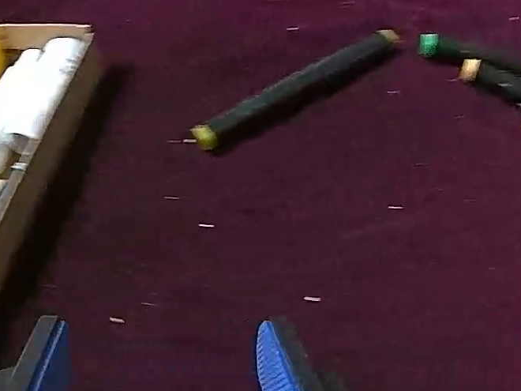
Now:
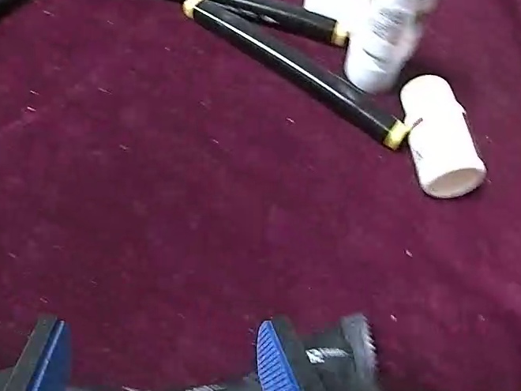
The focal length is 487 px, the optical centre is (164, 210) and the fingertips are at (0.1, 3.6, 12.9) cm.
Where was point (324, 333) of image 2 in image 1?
out of view
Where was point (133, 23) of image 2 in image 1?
[476, 122]
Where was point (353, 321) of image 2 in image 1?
out of view
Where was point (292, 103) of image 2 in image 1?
out of view
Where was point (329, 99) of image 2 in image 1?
out of view
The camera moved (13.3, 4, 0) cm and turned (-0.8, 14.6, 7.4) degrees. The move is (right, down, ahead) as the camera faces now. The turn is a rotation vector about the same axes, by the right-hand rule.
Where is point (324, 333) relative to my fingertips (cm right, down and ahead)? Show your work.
Match in image 1: out of view, so can't triangulate
Depth by eye ≈ 18.1 cm
Right of the camera ≈ 6.3 cm
Down from the camera ≈ 4.9 cm
Offset = (right, down, depth) - fingertips = (6.3, 4.9, 18.1) - (0.1, 3.6, 12.9) = (6.2, 1.3, 5.2) cm
Is that point where the fingertips would close? no
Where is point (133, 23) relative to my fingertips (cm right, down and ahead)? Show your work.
Match in image 1: (476, 122)
Lens distortion: too large to triangulate
Depth by eye ≈ 28.3 cm
Right of the camera ≈ -1.9 cm
Down from the camera ≈ -11.5 cm
Offset = (right, down, depth) - fingertips = (-1.9, -11.5, 28.3) - (0.1, 3.6, 12.9) = (-2.0, -15.1, 15.4) cm
Is that point where the fingertips would close? no
